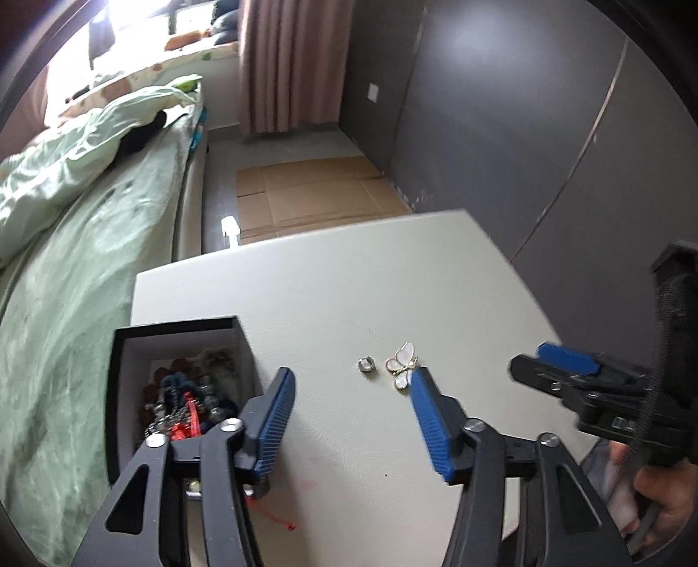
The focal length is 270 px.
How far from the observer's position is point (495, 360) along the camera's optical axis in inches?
9.19

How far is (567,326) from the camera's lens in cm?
51.5

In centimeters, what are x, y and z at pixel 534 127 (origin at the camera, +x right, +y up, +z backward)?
(45.0, 43.1, -43.8)

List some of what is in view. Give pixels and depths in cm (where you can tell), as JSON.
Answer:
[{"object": "small silver ring", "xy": [367, 363]}, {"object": "white butterfly brooch", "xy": [404, 362], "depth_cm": 22.2}, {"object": "dark wall", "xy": [523, 109], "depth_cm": 43.8}, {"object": "white table", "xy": [349, 288], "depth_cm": 25.9}, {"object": "black jewelry box", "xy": [127, 375], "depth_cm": 14.3}]

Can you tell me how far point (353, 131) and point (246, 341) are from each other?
5.060 feet

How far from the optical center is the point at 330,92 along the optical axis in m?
1.216

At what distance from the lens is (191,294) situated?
232 millimetres

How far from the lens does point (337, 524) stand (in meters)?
0.144

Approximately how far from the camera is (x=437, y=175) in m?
0.851

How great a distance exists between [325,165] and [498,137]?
2.861ft

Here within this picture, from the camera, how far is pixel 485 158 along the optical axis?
62.7 centimetres

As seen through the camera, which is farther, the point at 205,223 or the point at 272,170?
the point at 272,170

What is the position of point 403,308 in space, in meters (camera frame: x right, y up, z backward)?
(0.050, -0.005, -0.255)

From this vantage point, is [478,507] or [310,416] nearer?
[478,507]

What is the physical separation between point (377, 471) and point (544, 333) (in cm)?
24.0

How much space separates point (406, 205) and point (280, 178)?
0.579 meters

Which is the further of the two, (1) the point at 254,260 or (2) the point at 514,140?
(2) the point at 514,140

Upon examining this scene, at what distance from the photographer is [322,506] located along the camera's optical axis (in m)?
0.152
